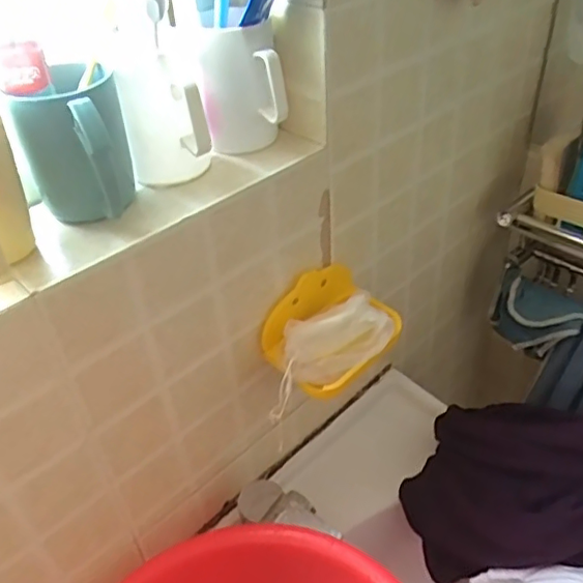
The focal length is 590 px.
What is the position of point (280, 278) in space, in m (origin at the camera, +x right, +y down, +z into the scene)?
(-0.012, -0.014, 0.597)

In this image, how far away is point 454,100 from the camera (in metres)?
0.675

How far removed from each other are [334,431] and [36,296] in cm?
48.8

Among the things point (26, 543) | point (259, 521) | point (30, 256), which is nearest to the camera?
point (30, 256)

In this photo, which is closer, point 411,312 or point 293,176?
point 293,176

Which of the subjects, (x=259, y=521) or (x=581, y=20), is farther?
(x=581, y=20)

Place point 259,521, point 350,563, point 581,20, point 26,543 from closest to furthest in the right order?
point 26,543, point 350,563, point 259,521, point 581,20

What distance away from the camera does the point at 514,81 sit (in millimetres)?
744

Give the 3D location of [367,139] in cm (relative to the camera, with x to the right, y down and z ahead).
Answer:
(7.8, -15.6, 60.3)

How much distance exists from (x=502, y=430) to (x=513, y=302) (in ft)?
0.789

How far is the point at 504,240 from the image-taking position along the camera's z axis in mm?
894

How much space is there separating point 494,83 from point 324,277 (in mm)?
339

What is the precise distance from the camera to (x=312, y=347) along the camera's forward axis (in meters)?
0.585

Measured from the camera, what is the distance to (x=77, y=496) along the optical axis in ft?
1.718

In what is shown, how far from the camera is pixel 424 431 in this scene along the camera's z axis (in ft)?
2.636

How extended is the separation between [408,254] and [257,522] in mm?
366

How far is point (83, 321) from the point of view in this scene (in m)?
0.449

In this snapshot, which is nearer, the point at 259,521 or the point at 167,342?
the point at 167,342

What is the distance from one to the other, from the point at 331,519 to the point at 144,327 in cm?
40.8

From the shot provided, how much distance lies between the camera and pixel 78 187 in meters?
0.457

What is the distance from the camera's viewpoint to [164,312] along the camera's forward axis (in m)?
0.511

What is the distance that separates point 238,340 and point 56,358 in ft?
0.636

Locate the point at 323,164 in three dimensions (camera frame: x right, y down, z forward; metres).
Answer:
(0.031, -0.123, 0.569)
